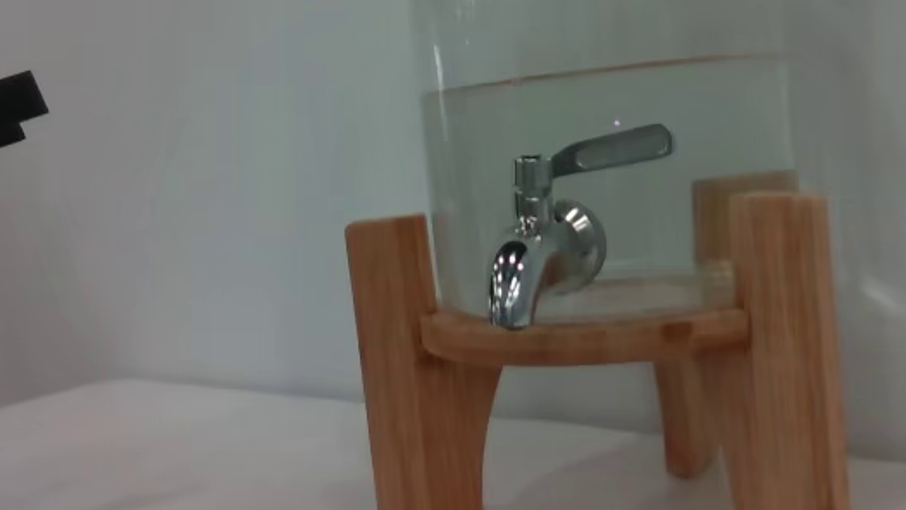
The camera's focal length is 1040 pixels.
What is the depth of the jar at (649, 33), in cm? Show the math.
Real size ≈ 14.3 cm
Endpoints: (417, 44), (780, 27)
Size in the image = √((780 − 417)² + (44 − 27)²) = 363 px
Distance from the camera = focal length × real size ÷ size in the image = 1040 × 14.3 ÷ 363 = 41.0 cm
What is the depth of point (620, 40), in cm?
37.8
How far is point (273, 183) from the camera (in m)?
0.749
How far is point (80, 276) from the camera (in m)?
0.912
